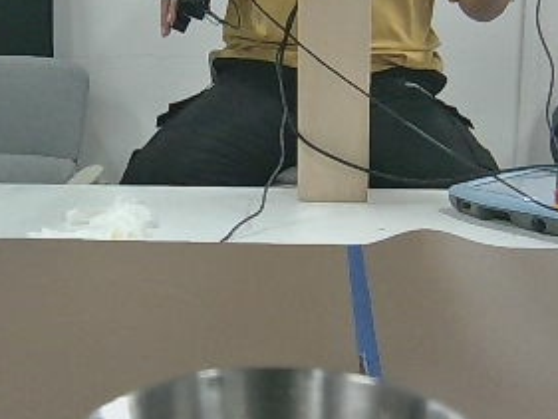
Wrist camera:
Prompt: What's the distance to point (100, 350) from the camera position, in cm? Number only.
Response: 44.3

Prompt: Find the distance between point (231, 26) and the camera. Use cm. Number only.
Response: 166.3

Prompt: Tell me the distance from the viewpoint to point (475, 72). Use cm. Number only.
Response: 246.1

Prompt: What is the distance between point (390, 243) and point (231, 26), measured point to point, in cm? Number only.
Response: 111.4

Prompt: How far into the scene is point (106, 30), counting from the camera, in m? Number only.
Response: 2.423

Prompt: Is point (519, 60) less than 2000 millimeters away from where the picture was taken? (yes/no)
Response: no

